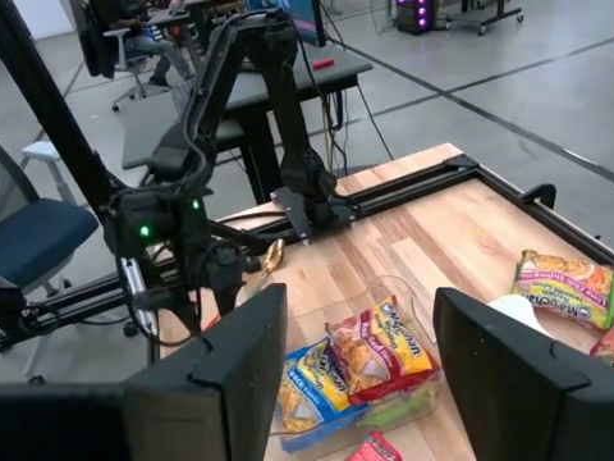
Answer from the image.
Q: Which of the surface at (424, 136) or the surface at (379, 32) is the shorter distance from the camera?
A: surface at (424, 136)
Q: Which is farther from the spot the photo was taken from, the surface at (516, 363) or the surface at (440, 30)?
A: surface at (440, 30)
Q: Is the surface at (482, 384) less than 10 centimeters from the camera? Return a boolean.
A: True
